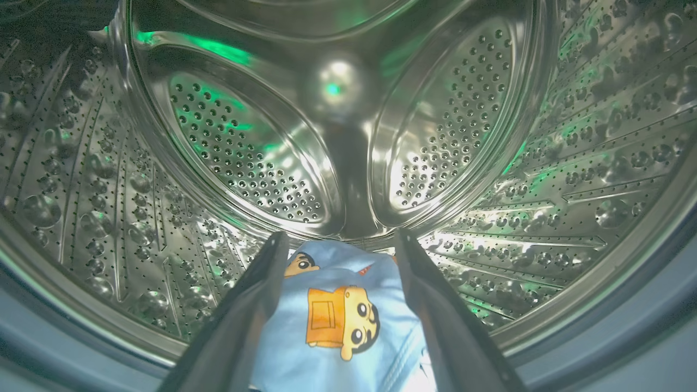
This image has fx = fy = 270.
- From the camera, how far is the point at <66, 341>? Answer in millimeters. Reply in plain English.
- The point at <66, 341> sits 120 mm from the camera.
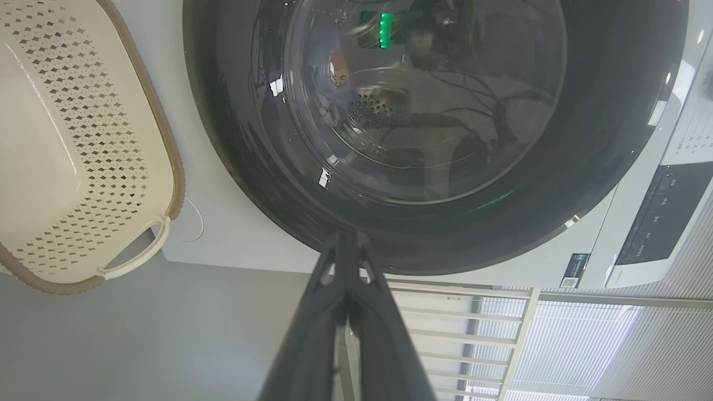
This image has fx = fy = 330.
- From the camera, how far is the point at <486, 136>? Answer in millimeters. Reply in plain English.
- The point at <486, 136> sits 364 mm from the camera.
